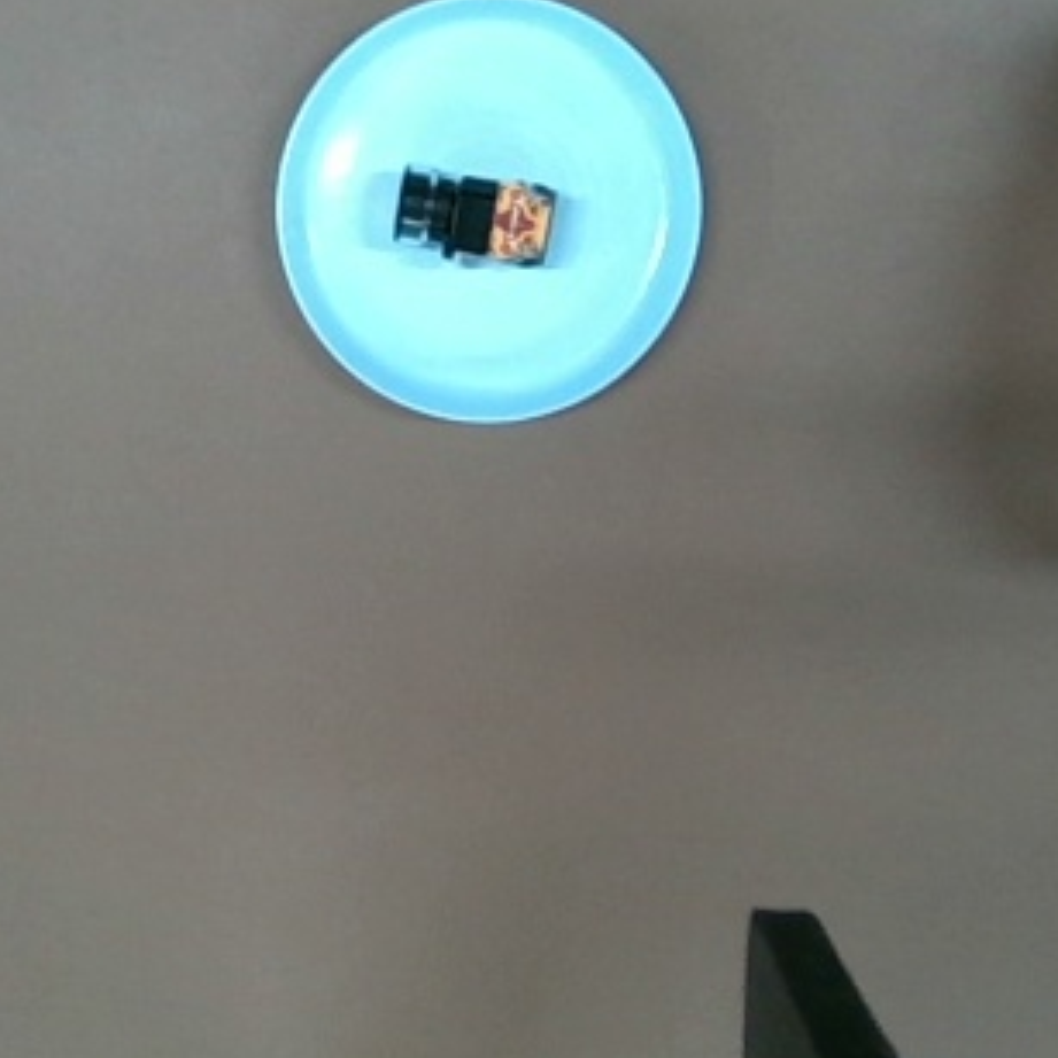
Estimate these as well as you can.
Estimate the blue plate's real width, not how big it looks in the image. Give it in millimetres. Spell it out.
One hundred eighty-seven millimetres
